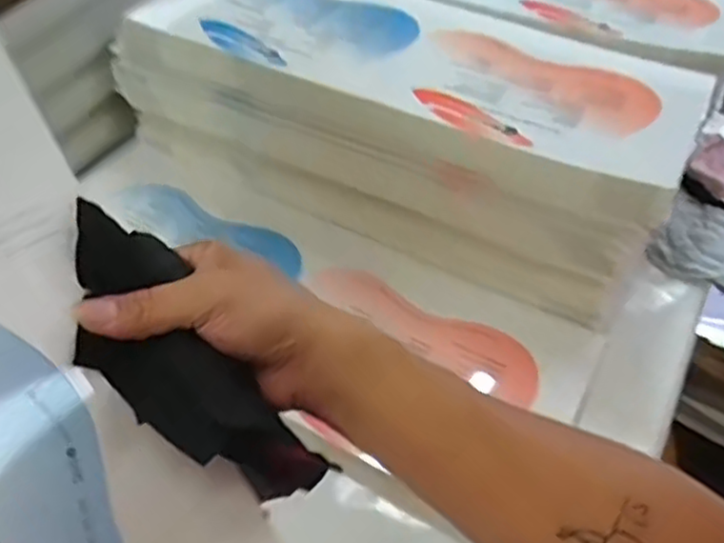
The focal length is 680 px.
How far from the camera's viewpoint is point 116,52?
925 millimetres

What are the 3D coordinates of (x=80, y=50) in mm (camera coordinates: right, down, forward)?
(-387, -304, 931)

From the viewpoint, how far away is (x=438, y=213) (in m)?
0.79

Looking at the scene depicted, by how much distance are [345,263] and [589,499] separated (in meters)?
0.56

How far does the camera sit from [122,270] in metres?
0.33

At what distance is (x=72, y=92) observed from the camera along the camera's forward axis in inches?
36.93

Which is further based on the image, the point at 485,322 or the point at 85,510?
the point at 485,322

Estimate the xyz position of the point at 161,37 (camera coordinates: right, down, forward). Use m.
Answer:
(-0.249, -0.290, 0.841)

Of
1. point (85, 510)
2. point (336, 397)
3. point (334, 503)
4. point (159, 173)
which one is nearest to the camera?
point (85, 510)

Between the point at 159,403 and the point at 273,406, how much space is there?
0.06 meters

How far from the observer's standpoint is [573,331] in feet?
2.56

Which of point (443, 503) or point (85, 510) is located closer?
point (85, 510)

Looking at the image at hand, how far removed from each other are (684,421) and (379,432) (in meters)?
1.38

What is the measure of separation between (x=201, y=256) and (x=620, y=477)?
234 millimetres

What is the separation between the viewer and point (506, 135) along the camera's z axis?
2.335 ft

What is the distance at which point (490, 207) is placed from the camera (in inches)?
29.42

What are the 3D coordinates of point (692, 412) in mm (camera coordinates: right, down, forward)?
(720, 306, 1483)

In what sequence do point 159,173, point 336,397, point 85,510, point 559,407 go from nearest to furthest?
1. point 85,510
2. point 336,397
3. point 559,407
4. point 159,173

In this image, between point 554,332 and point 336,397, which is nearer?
point 336,397

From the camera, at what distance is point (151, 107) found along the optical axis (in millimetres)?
961

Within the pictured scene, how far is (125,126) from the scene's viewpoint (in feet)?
3.26

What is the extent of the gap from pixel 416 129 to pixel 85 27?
0.51 m

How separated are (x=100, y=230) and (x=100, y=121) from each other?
2.357ft
